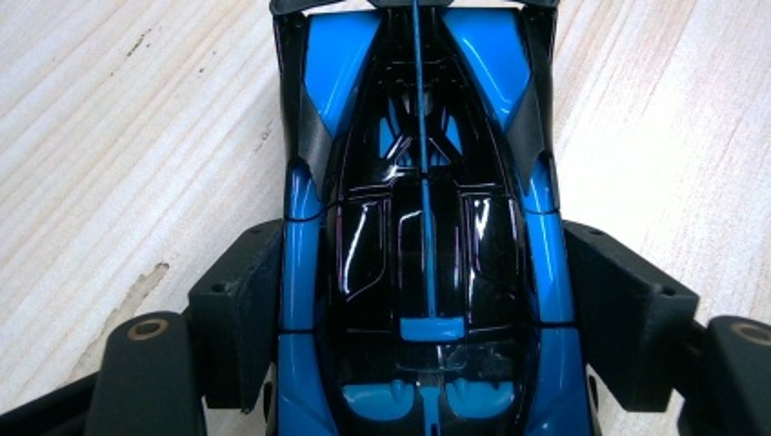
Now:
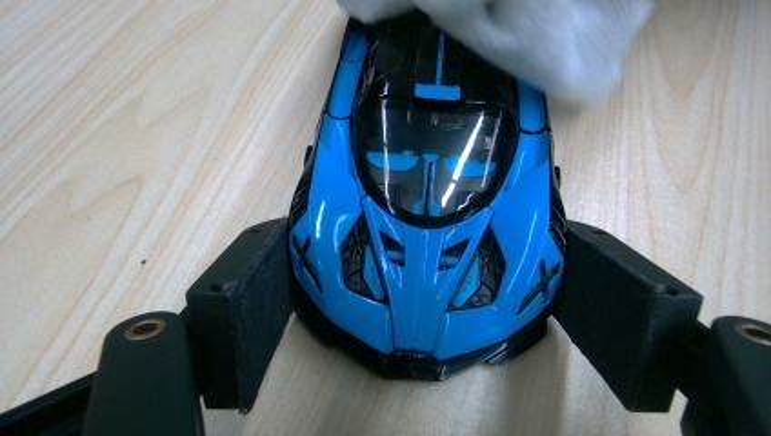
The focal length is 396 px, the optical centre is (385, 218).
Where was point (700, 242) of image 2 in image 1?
out of view
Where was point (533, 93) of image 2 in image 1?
moved
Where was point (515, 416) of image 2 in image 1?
out of view
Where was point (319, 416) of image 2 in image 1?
out of view
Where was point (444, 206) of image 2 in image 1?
out of view
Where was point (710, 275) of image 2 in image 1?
out of view
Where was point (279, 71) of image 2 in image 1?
out of view
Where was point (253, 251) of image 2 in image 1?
on the gripper
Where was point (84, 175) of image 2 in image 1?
out of view
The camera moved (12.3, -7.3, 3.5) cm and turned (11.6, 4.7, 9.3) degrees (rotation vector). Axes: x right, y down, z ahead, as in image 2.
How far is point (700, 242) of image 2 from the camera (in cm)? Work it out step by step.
Same point in image 1: out of view, so can't triangulate
Depth ≈ 11.5 cm
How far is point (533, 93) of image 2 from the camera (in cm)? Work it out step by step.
Same point in image 1: it moved, so can't triangulate
Depth ≈ 9.5 cm
